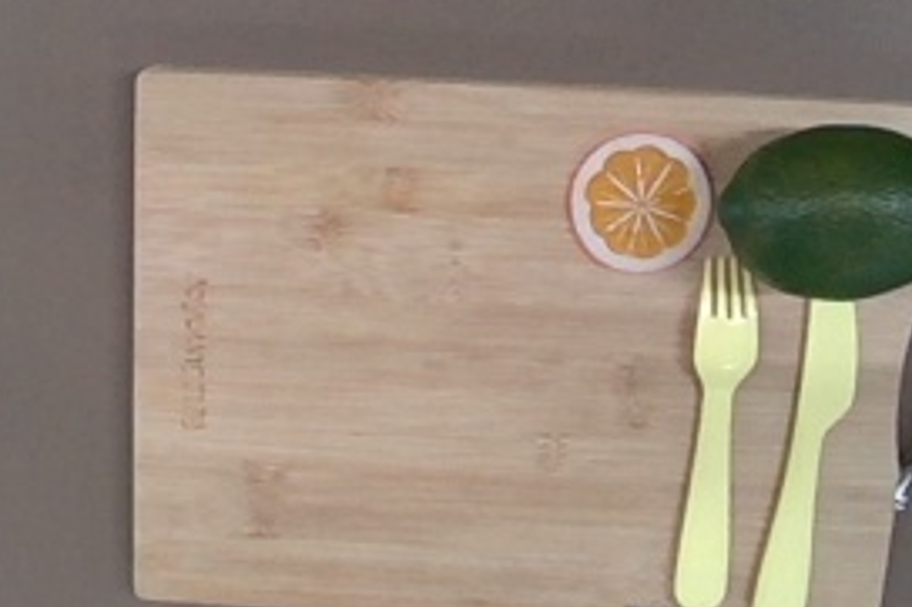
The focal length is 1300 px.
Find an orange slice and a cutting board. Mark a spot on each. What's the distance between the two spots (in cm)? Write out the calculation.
Orange slice: at (638, 199), depth ≈ 52.6 cm
Cutting board: at (414, 414), depth ≈ 55.4 cm
Offset in the image plane ≈ 12.8 cm
Depth offset = 55.4 − 52.6 = 2.8 cm
Straight-line distance = √(offset in the image plane² + depth offset²) = √(12.8² + 2.8²) = 13.1 cm
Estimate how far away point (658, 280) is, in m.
0.536
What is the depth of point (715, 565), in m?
0.557
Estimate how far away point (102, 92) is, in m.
0.547
